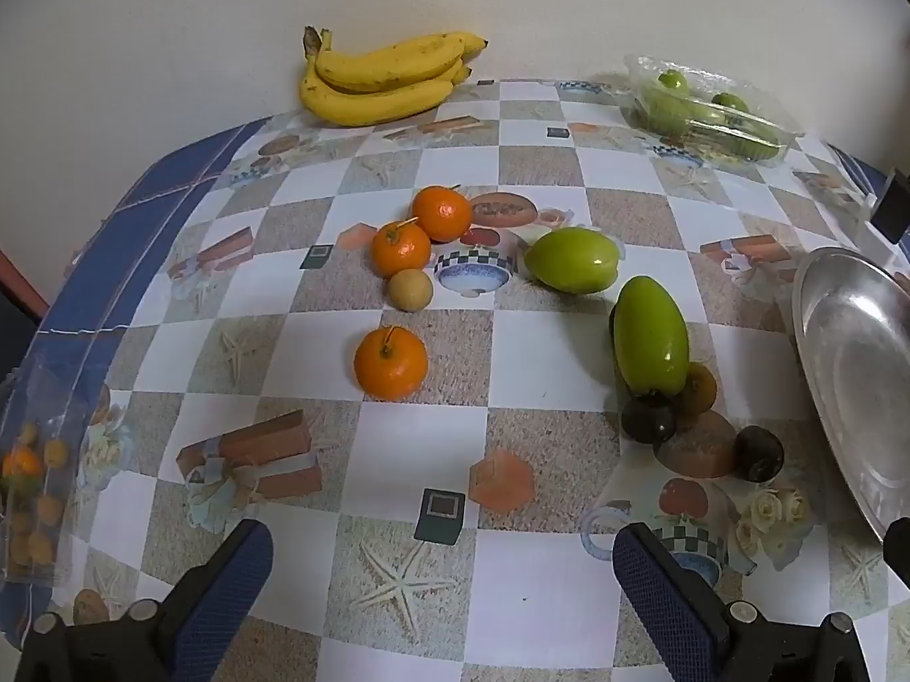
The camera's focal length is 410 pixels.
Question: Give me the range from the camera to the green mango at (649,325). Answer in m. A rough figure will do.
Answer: ~0.16 m

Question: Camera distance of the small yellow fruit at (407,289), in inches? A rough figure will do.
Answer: ~9 in

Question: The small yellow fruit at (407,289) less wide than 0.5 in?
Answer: Nope

